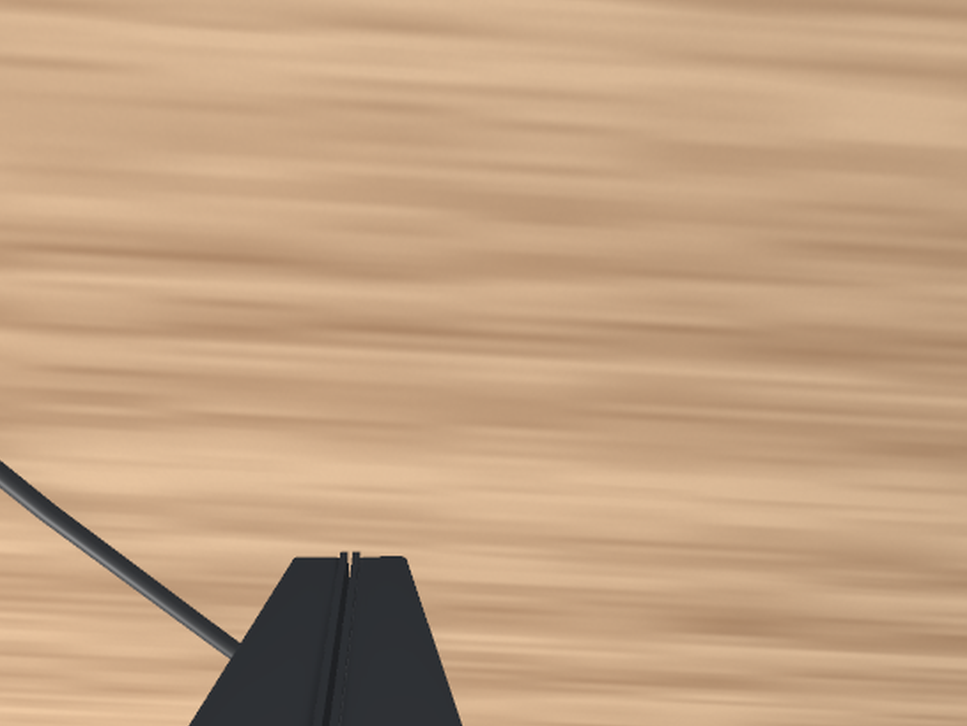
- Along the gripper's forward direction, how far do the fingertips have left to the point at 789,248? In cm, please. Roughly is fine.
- 3 centimetres.
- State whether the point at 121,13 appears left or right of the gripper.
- Left.
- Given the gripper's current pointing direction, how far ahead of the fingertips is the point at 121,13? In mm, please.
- 33 millimetres.
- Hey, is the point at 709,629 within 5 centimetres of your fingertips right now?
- No.
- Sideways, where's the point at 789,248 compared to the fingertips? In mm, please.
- Right by 72 millimetres.
